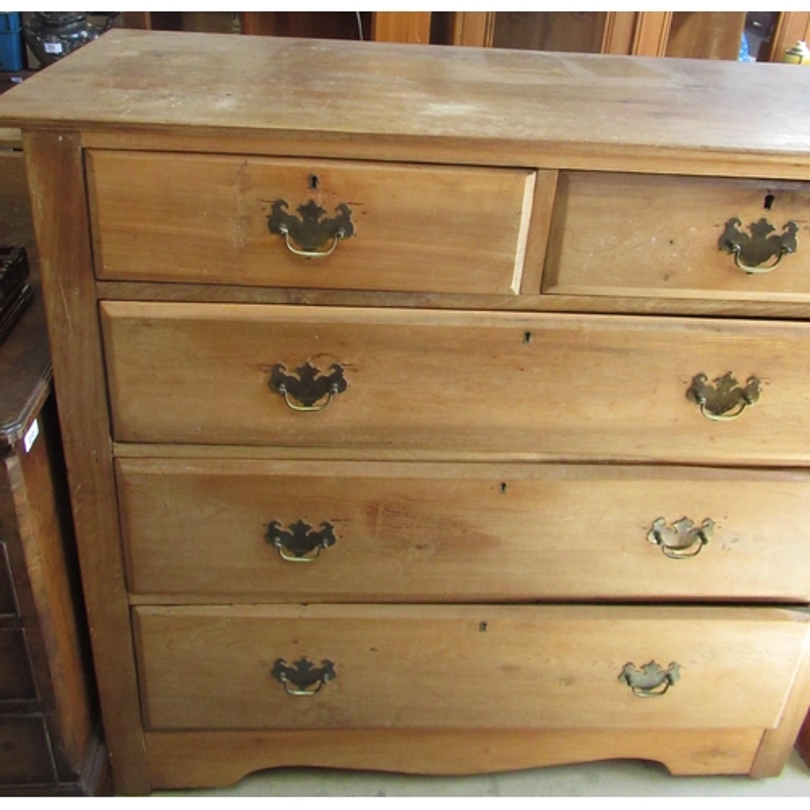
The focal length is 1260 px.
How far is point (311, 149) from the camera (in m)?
1.378
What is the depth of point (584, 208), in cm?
142.9
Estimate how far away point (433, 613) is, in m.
1.663
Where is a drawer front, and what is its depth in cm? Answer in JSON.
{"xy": [250, 204], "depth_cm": 139.7}
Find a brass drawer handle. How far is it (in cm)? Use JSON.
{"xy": [310, 227], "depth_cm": 140.9}
